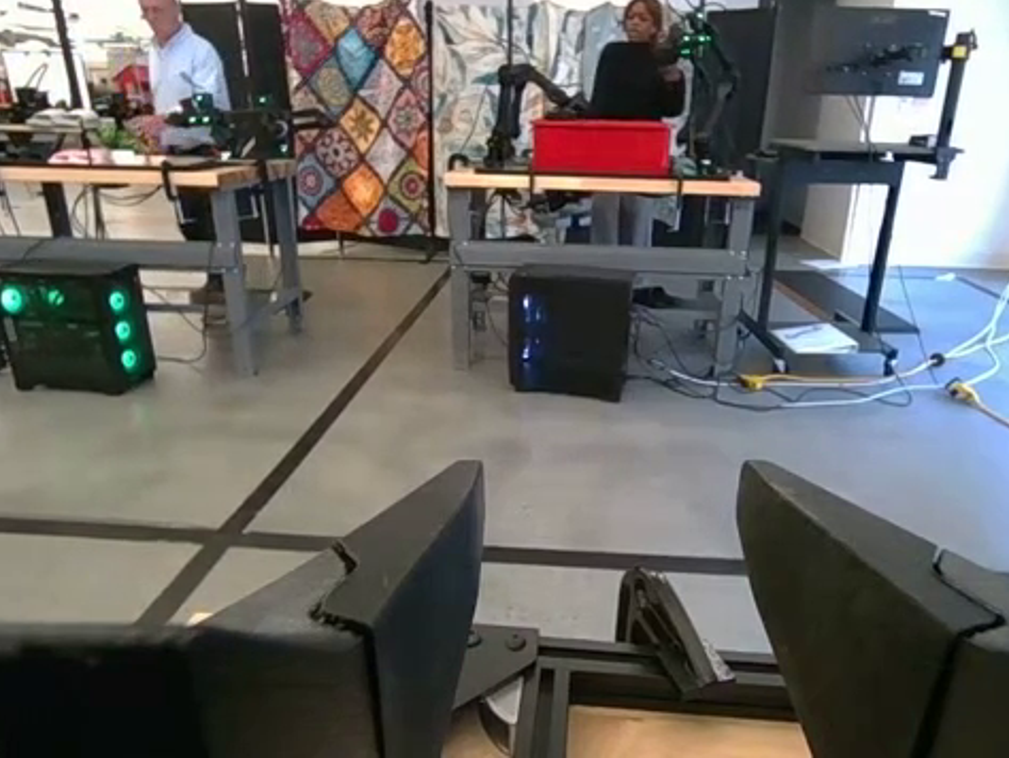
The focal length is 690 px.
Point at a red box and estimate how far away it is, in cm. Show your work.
Location: (582, 147)
Edges: (532, 145), (668, 149)
Span in the image = √((668 − 532)² + (149 − 145)²) = 136 px
Actual span ≈ 53.3 cm
Depth = focal length × actual span ÷ span in the image = 690 × 53.3 ÷ 136 = 270.4 cm
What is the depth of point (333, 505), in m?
1.97
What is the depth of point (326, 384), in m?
2.86
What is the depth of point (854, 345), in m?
3.10
